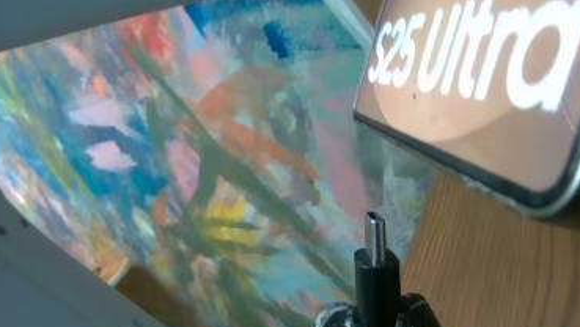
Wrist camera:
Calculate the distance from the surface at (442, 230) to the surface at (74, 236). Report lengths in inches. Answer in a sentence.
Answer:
A straight line from the surface at (442, 230) to the surface at (74, 236) would be 53.5 in long.
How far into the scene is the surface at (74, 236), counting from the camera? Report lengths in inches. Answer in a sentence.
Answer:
From the lens, the surface at (74, 236) is about 65.5 in away.
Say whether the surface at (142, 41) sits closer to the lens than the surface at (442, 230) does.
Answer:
No
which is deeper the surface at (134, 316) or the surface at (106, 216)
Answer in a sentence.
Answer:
Between the surface at (134, 316) and the surface at (106, 216), the one lying at greater depth is the surface at (106, 216).
